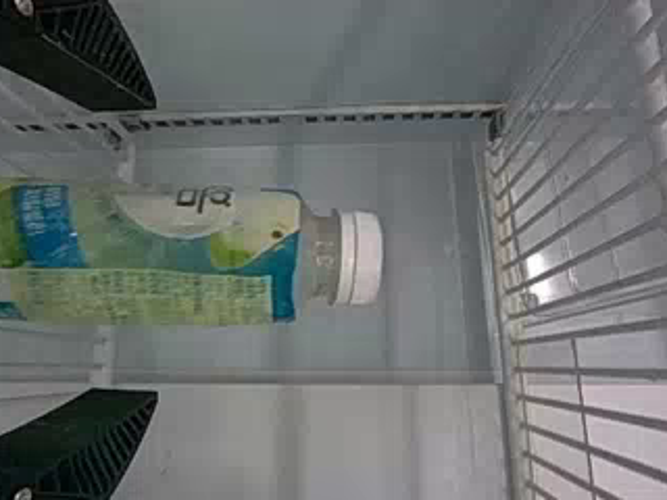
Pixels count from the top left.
So how far away from us is the point at column 13, row 142 in this picture? Give it in inches. Roughly is fine.
roughly 10 inches
So how far away from us is the point at column 113, row 328 in this picture? Give it in inches. Roughly is fine.
roughly 13 inches
So how far away from us is the point at column 32, row 138 in this picture? Give it in inches. Roughly is fine.
roughly 10 inches
So how far away from us is the point at column 342, row 278 in this picture? Give it in inches. Roughly is fine.
roughly 7 inches
So how far away from us is the point at column 305, row 292 in this picture? Give it in inches. Roughly is fine.
roughly 7 inches
